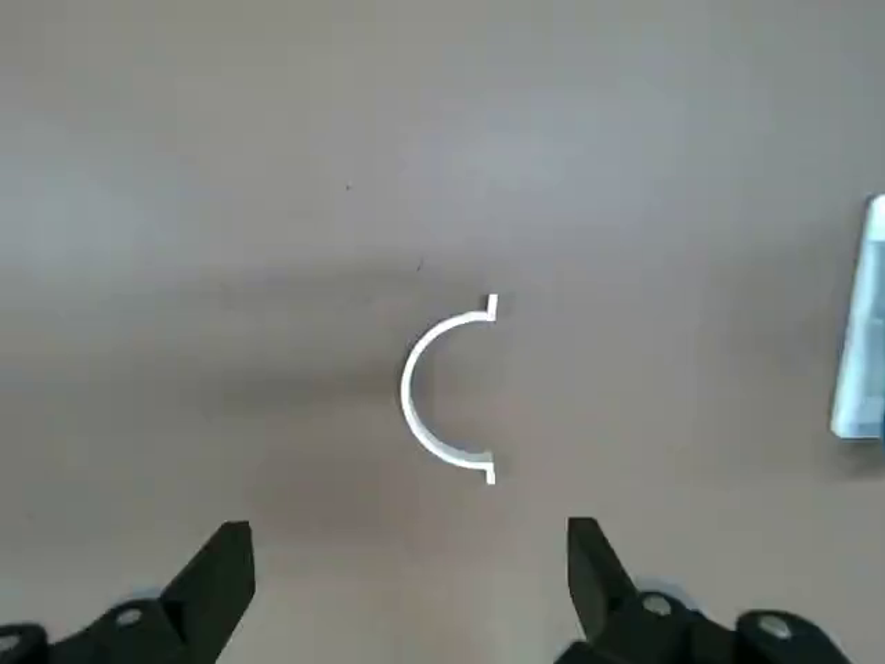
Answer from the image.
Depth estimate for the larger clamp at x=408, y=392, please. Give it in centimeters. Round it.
54

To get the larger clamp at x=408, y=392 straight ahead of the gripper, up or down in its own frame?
down

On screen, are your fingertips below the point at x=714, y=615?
no

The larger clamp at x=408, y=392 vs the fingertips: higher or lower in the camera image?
higher

